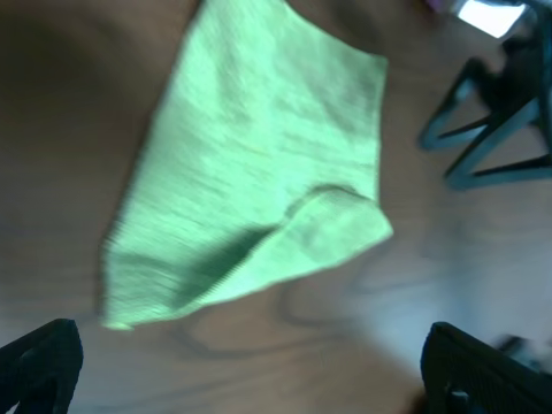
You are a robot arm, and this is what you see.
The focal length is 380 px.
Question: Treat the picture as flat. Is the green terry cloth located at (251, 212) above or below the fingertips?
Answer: above

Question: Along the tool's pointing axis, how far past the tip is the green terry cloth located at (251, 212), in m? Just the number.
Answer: 0.212

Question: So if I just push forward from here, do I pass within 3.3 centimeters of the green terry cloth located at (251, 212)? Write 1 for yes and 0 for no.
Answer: 0

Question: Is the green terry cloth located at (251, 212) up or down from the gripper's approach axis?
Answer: down

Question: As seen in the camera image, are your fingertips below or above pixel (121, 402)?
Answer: above

